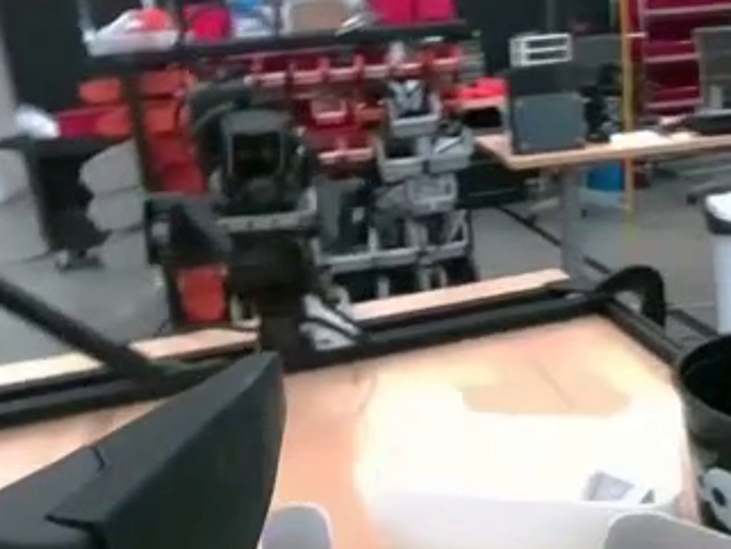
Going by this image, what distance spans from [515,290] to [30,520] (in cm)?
91.4

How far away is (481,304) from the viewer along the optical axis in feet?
2.849

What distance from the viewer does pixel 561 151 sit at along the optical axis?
2.400 metres

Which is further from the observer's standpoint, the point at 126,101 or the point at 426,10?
the point at 126,101

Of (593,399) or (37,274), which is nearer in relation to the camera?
(593,399)

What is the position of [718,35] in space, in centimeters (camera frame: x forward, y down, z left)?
(407.4, -141.7, -208.7)

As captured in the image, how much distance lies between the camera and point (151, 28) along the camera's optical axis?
2.662 meters

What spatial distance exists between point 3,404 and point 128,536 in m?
0.815

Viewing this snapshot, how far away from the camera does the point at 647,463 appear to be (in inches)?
19.22

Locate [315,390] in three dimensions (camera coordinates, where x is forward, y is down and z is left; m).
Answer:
(0.757, 0.117, 0.047)

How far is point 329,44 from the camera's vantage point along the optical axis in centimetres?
228.1

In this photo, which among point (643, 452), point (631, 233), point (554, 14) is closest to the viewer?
point (643, 452)

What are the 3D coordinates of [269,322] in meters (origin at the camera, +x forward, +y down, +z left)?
(0.805, 0.050, 0.097)

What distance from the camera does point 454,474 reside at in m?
0.472

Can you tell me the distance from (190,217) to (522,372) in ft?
1.161

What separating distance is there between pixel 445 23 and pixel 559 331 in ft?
5.509

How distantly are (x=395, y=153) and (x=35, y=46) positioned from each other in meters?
2.991

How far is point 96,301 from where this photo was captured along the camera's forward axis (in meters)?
3.366

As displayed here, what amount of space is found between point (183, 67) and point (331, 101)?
54.6 cm

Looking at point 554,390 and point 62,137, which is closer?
point 554,390

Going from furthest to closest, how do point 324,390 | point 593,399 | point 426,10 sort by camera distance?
point 426,10, point 324,390, point 593,399

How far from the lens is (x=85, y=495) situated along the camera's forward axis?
2.75 inches

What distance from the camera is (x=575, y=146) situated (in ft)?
7.837
